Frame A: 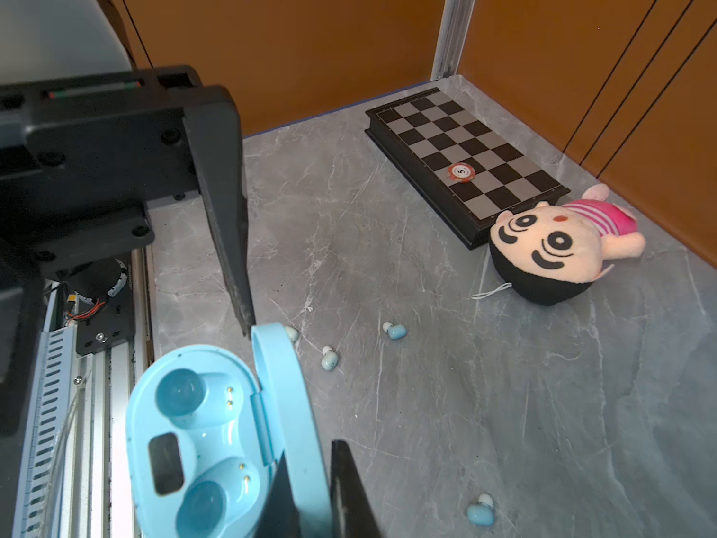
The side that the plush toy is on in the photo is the right.
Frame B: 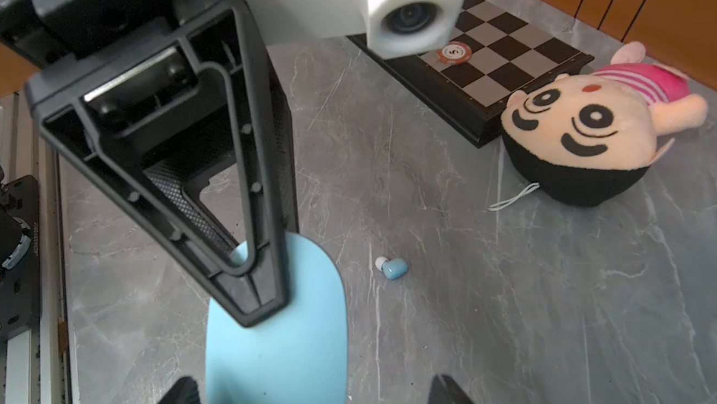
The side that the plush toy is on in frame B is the right.
